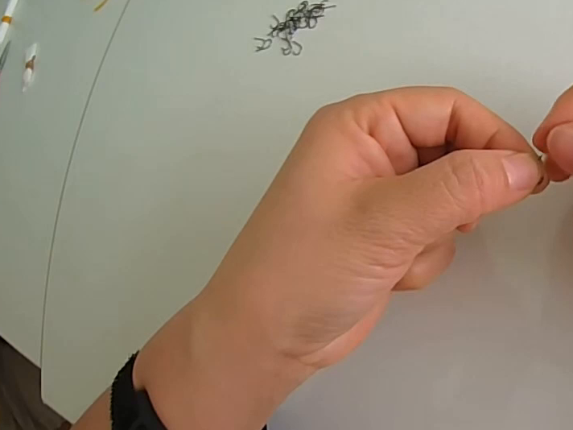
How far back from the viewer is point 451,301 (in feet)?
0.63

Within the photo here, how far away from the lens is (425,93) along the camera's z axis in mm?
150

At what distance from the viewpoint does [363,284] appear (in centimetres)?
13.6

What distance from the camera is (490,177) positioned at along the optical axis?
0.12 metres

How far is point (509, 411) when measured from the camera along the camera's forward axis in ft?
0.56

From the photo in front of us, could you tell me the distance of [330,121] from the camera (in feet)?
0.50

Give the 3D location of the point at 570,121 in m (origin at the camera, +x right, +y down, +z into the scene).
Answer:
(0.082, -0.029, 0.127)

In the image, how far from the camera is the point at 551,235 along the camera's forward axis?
178 mm

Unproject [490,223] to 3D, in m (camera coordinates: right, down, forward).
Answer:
(0.084, 0.003, 0.192)

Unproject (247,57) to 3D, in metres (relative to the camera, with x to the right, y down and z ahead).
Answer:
(-0.028, -0.088, 0.279)

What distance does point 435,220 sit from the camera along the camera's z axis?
12.8 centimetres

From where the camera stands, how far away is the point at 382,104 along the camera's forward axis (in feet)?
0.49
